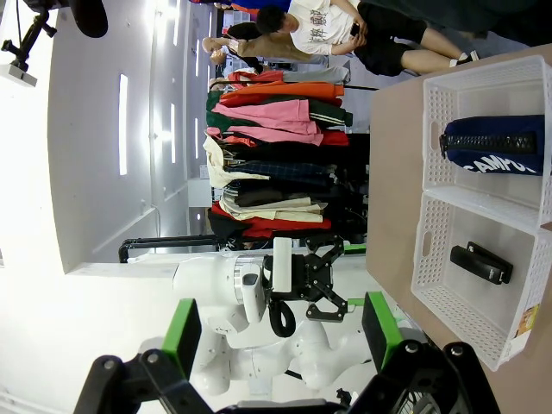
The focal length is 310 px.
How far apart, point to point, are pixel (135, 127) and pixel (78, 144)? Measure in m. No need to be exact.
1.3 meters
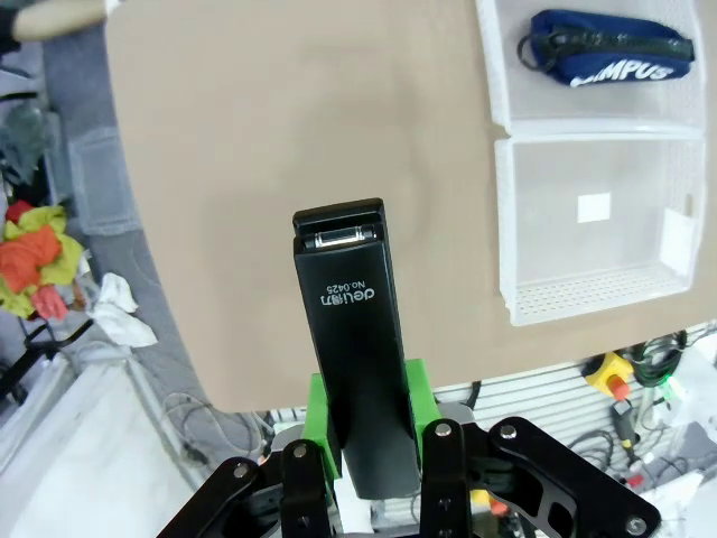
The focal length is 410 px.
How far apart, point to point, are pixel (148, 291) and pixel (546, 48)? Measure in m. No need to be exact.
1.6 meters
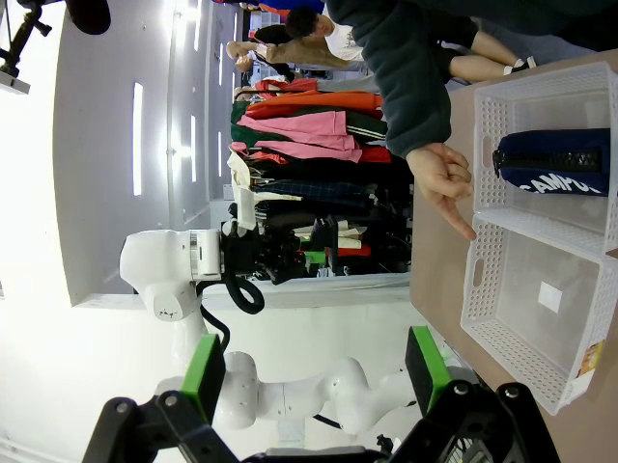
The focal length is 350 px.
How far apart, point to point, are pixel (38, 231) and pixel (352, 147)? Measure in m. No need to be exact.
1.9 meters
